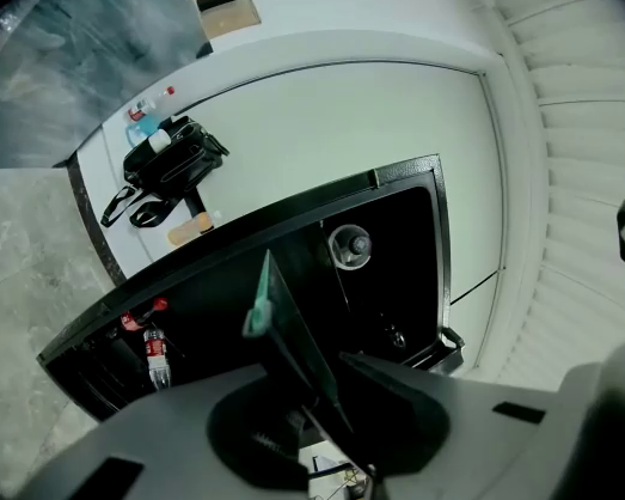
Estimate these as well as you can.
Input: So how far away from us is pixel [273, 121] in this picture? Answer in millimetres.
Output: Roughly 722 mm from the viewpoint.
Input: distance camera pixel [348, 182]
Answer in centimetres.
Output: The depth is 19.1 cm.
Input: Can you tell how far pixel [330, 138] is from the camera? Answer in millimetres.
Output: Maybe 777 mm.
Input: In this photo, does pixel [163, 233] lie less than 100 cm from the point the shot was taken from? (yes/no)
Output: yes
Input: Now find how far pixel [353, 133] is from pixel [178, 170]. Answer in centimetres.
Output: Approximately 74.9 cm.
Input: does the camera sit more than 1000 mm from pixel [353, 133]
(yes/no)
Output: no
